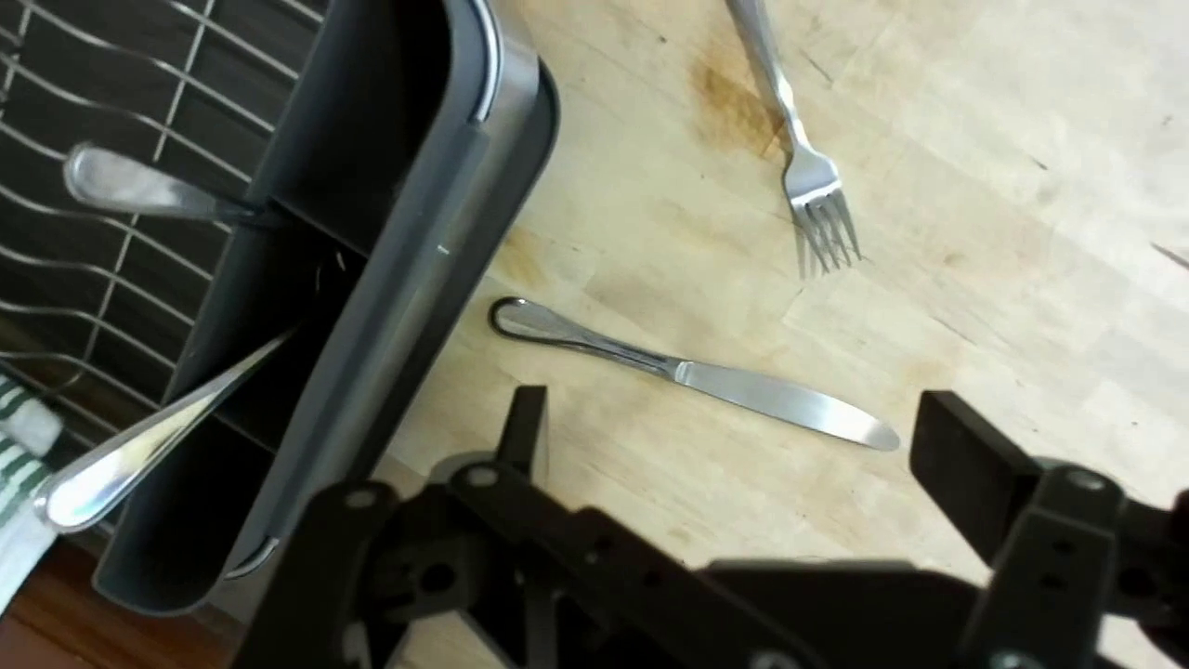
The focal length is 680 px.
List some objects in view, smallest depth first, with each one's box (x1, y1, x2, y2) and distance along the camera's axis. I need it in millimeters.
1. silver utensil: [63, 143, 263, 225]; 201 mm
2. silver utensil: [33, 332, 290, 533]; 248 mm
3. gray utensil holder: [94, 0, 559, 615]; 292 mm
4. green white striped towel: [0, 436, 56, 612]; 323 mm
5. green white striped towel: [0, 374, 63, 457]; 345 mm
6. silver fork: [728, 0, 862, 272]; 368 mm
7. metal dish rack: [0, 0, 325, 466]; 392 mm
8. silver butter knife: [490, 297, 900, 451]; 409 mm

